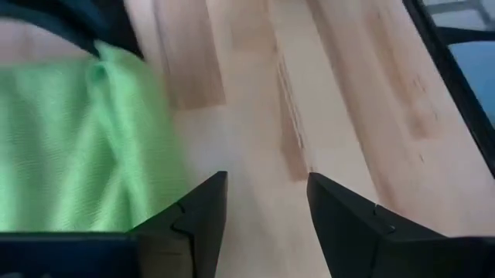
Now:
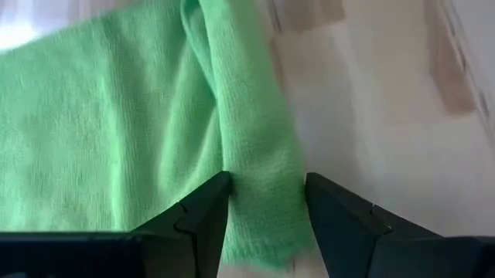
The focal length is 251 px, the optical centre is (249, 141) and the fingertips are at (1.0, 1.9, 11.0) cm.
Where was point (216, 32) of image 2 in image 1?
[128, 101]
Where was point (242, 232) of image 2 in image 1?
out of view
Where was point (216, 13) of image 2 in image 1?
[128, 85]
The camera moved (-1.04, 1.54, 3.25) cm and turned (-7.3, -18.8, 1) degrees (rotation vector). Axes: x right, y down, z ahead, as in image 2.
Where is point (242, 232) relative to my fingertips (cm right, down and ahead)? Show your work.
Same point in image 1: out of view, so can't triangulate
Depth by eye ≈ 10.5 cm
Right of the camera = (x − centre x) × depth ÷ focal length = (242 − 249) × 10.5 ÷ 251 = -0.3 cm
Down from the camera = (y − centre y) × depth ÷ focal length = (232 − 141) × 10.5 ÷ 251 = 3.8 cm
Offset = (right, down, depth) − fingertips = (-0.3, 3.8, 10.5) − (1.0, 1.9, 11.0) = (-1.3, 1.9, -0.5) cm
If I closed now, would that point be between the fingertips? maybe
